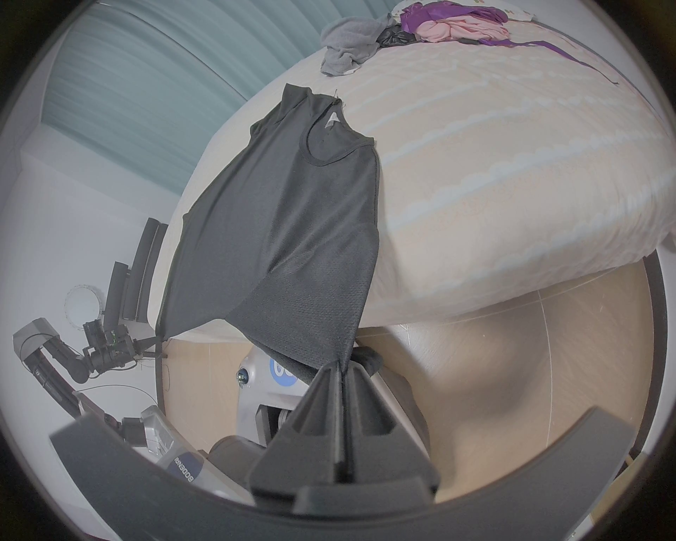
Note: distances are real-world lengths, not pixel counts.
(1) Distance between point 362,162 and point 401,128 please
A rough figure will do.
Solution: Roughly 7 centimetres.
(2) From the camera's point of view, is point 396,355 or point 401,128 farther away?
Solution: Point 396,355.
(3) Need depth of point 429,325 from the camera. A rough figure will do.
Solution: Roughly 47 centimetres.
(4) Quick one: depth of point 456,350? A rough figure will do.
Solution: Roughly 41 centimetres.
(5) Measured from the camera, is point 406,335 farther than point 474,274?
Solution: Yes.
